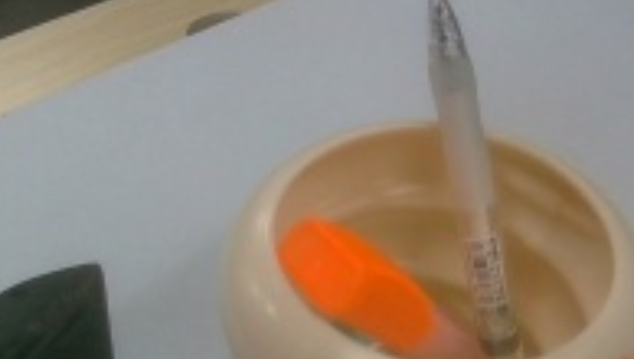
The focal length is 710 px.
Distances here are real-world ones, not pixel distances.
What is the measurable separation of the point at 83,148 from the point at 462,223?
212 mm

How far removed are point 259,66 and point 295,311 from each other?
0.264 meters

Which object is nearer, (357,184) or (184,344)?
(357,184)

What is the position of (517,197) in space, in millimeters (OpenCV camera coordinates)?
(56, 5, 195)

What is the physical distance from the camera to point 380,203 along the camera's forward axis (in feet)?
0.670

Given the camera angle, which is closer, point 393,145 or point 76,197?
point 393,145

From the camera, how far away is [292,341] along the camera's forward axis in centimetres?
14.0

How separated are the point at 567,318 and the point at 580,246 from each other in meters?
0.022

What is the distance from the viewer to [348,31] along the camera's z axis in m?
0.419

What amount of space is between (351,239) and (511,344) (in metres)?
0.063

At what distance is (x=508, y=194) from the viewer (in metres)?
0.196

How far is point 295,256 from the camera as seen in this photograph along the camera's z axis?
0.153 metres

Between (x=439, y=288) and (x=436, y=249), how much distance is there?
0.015m

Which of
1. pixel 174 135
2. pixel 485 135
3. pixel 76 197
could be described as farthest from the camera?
pixel 174 135

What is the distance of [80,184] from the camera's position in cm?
31.7

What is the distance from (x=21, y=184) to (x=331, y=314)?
0.218 meters

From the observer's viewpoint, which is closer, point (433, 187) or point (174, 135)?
point (433, 187)

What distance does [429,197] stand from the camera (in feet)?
0.670

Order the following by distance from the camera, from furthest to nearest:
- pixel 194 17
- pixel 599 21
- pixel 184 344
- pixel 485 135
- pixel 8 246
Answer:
pixel 194 17, pixel 599 21, pixel 8 246, pixel 184 344, pixel 485 135

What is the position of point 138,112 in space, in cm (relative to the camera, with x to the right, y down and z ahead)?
(-8.6, -3.2, 35.7)

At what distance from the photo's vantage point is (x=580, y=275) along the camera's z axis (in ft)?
0.606

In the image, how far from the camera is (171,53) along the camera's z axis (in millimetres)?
398

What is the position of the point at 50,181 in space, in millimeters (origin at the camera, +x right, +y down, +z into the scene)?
(-116, 1, 320)
